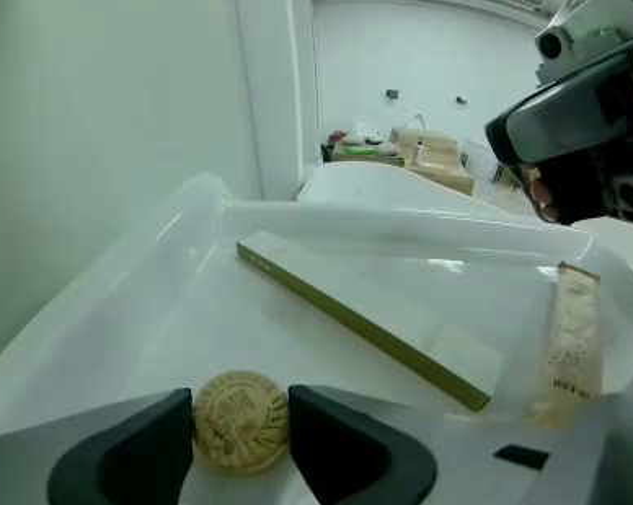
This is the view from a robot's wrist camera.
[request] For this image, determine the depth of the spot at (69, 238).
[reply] 178 mm
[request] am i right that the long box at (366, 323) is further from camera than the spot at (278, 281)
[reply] No
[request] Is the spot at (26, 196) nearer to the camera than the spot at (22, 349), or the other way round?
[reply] The spot at (22, 349)
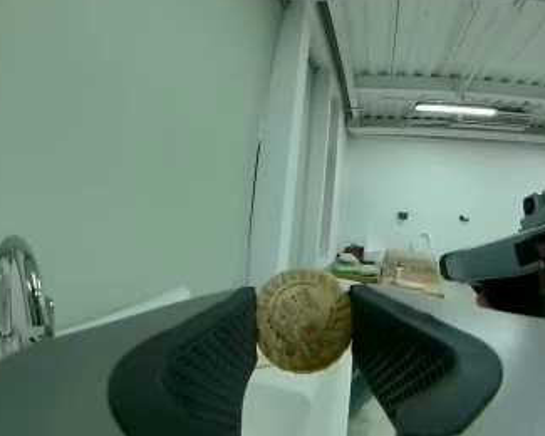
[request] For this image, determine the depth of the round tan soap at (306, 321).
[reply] 111 mm
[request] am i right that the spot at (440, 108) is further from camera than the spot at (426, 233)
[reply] No
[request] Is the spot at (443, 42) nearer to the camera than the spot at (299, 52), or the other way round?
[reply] The spot at (299, 52)
